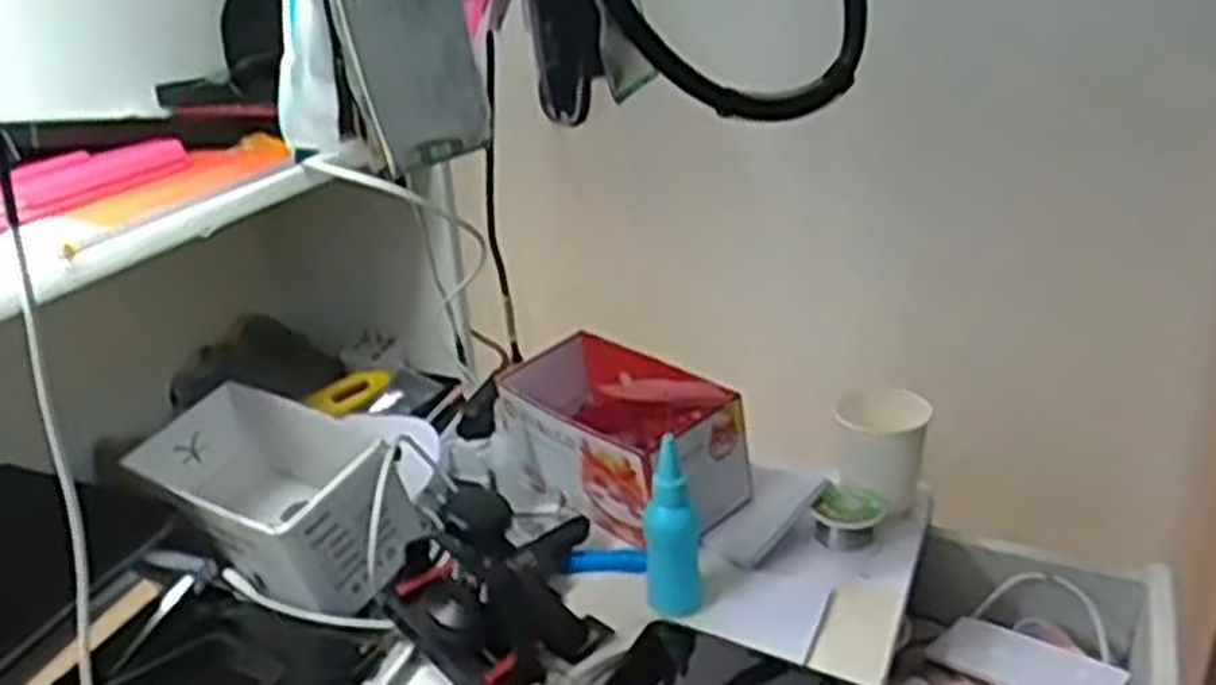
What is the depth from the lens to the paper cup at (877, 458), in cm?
78.4
